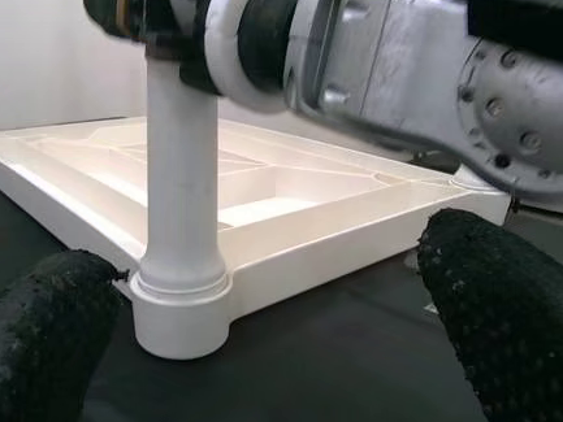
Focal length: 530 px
Operator: I want to know how far the point at (450,198) is from the camera. (in inches)
Robot: Approx. 15.6 in.
Operator: The point at (351,268) or the point at (33,301): which one is farther away from the camera?
Robot: The point at (351,268).
Operator: At what distance from the camera does the point at (24,282) appear? (in inches)
Robot: Approx. 3.0 in.
Operator: Where along the depth axis is the point at (470,222), counting from the camera? (in inches)
Robot: Approx. 3.6 in.
Operator: Has the point at (307,373) got more than 7 in of space between it and the camera?
Robot: Yep.
